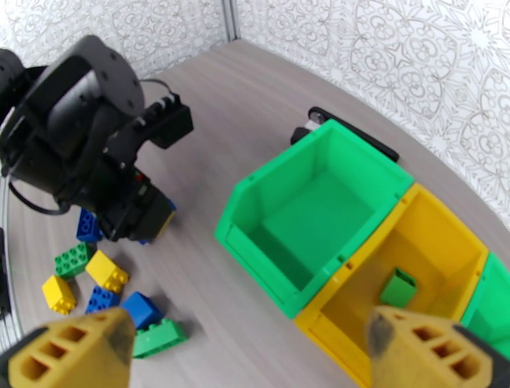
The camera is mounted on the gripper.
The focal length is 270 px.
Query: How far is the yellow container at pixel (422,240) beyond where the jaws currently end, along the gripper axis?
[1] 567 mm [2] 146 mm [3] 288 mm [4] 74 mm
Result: 2
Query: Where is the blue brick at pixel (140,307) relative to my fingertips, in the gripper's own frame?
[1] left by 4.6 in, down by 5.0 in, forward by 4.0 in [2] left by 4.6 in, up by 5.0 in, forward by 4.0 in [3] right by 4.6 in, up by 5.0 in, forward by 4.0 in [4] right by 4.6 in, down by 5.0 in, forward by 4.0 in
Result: 1
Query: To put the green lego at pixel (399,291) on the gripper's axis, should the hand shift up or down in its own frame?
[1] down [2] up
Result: 1
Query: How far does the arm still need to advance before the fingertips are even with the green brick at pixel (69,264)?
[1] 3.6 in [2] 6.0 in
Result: 2
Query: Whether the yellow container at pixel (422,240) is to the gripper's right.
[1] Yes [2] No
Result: 1
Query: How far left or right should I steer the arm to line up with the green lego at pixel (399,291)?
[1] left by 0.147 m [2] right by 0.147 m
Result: 2
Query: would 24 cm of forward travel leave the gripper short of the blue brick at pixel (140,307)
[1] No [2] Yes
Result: 1
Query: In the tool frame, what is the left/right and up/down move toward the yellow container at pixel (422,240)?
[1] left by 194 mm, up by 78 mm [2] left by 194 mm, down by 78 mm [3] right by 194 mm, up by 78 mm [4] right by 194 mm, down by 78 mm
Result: 4
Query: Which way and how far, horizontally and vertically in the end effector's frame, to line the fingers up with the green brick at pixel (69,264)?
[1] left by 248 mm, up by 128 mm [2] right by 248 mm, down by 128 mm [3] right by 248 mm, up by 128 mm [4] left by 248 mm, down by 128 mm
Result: 4
